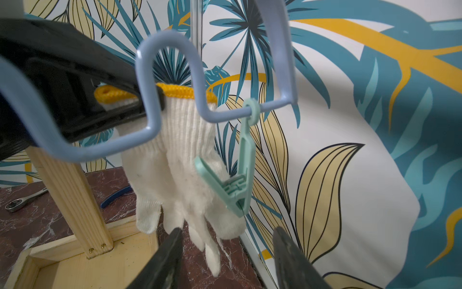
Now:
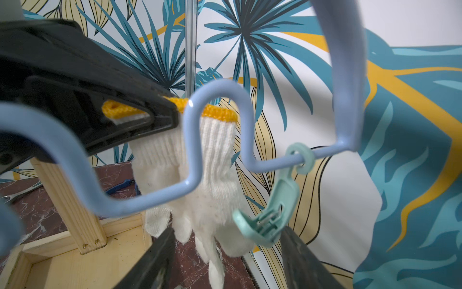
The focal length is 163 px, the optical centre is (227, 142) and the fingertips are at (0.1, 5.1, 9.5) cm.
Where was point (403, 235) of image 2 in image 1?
[449, 248]
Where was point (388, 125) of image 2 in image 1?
[426, 116]
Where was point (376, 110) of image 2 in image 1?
[410, 99]
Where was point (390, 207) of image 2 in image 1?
[431, 214]
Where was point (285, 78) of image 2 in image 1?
[297, 70]
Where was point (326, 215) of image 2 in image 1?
[348, 223]
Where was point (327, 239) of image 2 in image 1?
[347, 250]
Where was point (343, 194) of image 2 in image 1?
[369, 197]
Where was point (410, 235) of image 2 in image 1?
[458, 248]
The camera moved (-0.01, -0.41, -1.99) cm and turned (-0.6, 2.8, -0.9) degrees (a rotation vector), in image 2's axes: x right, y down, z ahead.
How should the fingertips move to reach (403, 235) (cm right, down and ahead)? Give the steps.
Same point in image 1: (449, 248)
Lens distortion: small
Without the rotation = (449, 248) rotated by (0.6, -2.8, 0.9) degrees = (425, 242)
Disparity in x = 425 - 403 = 22 px
Pixels from centre = 425 - 227 = 198 px
Depth = (focal length × move right - pixels from centre × move ahead) / disparity = (163 × (-0.01) - 198 × (-1.99)) / 22 = (-1.63 - (-394.02)) / 22 = 392.39 / 22 = 17.8 cm
Right of the camera ≈ 19.3 cm
Down from the camera ≈ 9.6 cm
From the fingertips = (right, down, depth) - fingertips = (19.3, 9.6, 17.8) - (0.1, 5.1, 9.5) = (19.2, 4.5, 8.3) cm
Between the fingers? no
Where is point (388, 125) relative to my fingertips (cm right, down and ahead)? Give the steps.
Same point in image 1: (426, 116)
Lens distortion: small
Without the rotation = (426, 116) rotated by (0.6, -2.8, 0.9) degrees = (408, 119)
Disparity in x = 408 - 388 = 20 px
Pixels from centre = 408 - 227 = 181 px
Depth = (focal length × move right - pixels from centre × move ahead) / disparity = (163 × (-0.01) - 181 × (-1.99)) / 20 = (-1.63 - (-360.19)) / 20 = 358.56 / 20 = 17.9 cm
Right of the camera ≈ 17.8 cm
Down from the camera ≈ -1.7 cm
From the fingertips = (right, down, depth) - fingertips = (17.8, -1.7, 17.9) - (0.1, 5.1, 9.5) = (17.7, -6.8, 8.4) cm
Between the fingers? no
